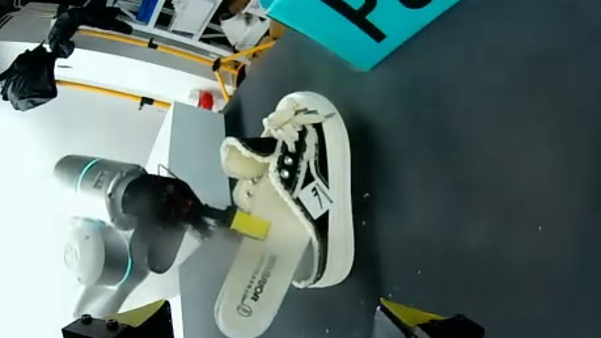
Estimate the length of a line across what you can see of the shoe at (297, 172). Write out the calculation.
Actual span ≈ 18.5 cm
Endpoints: (263, 124), (353, 251)
Span in pixels = √((353 - 263)² + (251 - 124)²) = 156 px
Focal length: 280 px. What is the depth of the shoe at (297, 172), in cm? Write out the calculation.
Distance = focal length · actual span / span in pixels = 280 · 18.5 / 156 = 33.2 cm
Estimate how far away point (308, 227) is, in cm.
28.1
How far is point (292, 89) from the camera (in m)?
0.445
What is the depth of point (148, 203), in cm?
30.1
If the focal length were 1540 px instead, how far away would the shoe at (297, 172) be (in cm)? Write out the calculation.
Distance = focal length · actual span / span in pixels = 1540 · 18.5 / 156 = 182.6 cm
